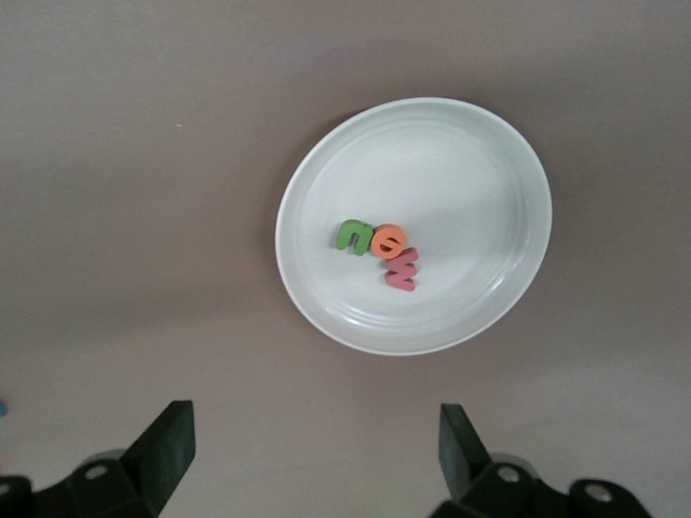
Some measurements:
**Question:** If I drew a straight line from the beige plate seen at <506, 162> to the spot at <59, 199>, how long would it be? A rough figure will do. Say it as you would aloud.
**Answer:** thirty-one centimetres

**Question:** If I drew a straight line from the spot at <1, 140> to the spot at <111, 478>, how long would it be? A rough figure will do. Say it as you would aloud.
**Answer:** twenty-seven centimetres

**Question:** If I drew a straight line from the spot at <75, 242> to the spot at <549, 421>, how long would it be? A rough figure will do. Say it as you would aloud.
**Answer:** forty-six centimetres

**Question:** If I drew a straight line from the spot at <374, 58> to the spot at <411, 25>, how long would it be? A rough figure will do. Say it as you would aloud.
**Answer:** three centimetres

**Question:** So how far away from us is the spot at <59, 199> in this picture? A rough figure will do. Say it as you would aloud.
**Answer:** twenty-nine centimetres

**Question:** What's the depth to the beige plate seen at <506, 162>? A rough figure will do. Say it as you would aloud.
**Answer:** twenty-nine centimetres

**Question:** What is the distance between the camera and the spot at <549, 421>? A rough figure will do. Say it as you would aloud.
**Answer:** forty-two centimetres

